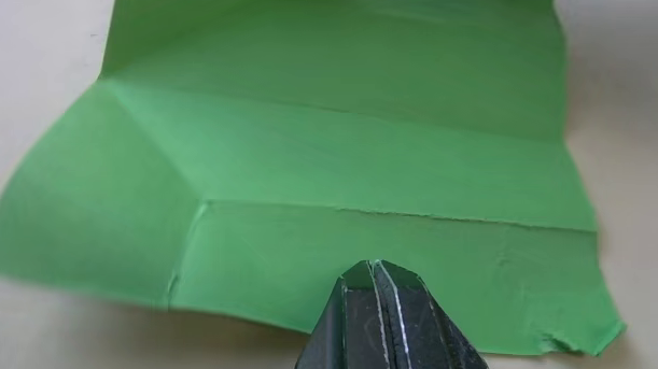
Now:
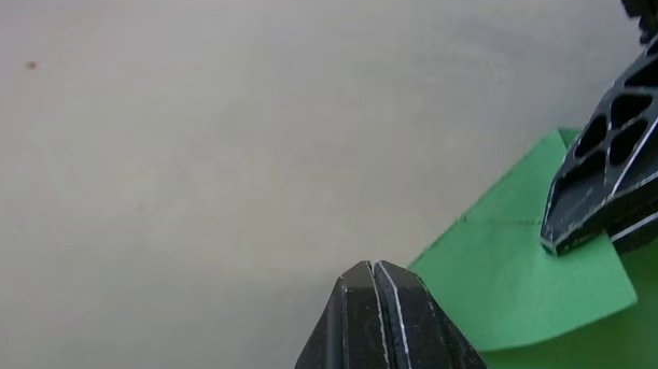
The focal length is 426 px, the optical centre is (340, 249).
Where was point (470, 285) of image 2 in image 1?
[347, 124]
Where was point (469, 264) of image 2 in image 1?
[351, 112]
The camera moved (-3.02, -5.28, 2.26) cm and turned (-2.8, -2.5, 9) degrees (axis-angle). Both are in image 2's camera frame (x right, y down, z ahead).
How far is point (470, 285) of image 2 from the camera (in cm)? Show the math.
Same point in image 1: (347, 124)
Lens distortion: small
Corrected for the turn = (347, 124) rotated by (2.8, 2.5, -9) degrees = (344, 100)
Disparity in y = 100 - 285 = -185 px
Pixels from centre = 100 - 249 = -149 px
Depth = (focal length * move down - pixels from centre * move ahead) / disparity = (426 * (-5.28) - (-149) * 2.26) / (-185) = (-2249.28 - (-336.74)) / (-185) = -1912.54 / (-185) = 10.3 cm
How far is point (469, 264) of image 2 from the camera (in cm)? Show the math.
Same point in image 1: (351, 112)
Lens distortion: small
Corrected for the turn = (351, 112) rotated by (2.8, 2.5, -9) degrees = (346, 87)
Disparity in y = 87 - 264 = -177 px
Pixels from centre = 87 - 249 = -162 px
Depth = (focal length * move down - pixels from centre * move ahead) / disparity = (426 * (-5.28) - (-162) * 2.26) / (-177) = (-2249.28 - (-366.12)) / (-177) = -1883.16 / (-177) = 10.6 cm
